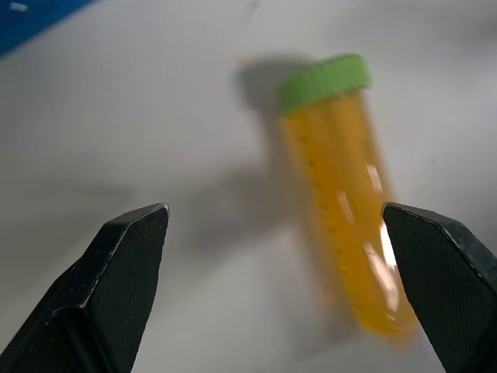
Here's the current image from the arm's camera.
[request] Estimate the camera's range to the yellow test tube.
[reply] 11.9 cm.
[request] teleop here, will the green cap fit between the pads at 3 cm open? Yes or no?
[reply] Yes.
[request] Estimate the real-world distance between the yellow test tube @ (328, 135) and the green cap @ (338, 75).
[reply] 2.2 cm.
[request] depth of the green cap
[reply] 11.5 cm.
